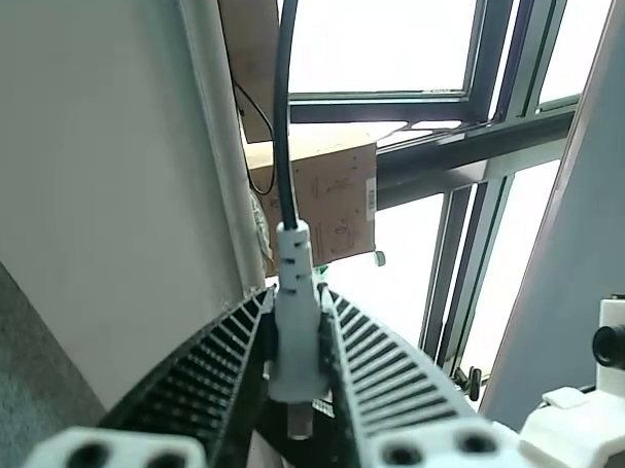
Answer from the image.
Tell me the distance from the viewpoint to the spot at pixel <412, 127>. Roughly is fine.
It's about 113 cm away.
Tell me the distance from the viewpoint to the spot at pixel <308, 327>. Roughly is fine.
It's about 12 cm away.
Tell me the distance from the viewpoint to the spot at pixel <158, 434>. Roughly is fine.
It's about 8 cm away.
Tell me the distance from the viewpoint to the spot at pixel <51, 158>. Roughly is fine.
It's about 44 cm away.
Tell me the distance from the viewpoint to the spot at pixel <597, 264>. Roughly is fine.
It's about 53 cm away.
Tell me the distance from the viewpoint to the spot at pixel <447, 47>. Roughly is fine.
It's about 110 cm away.
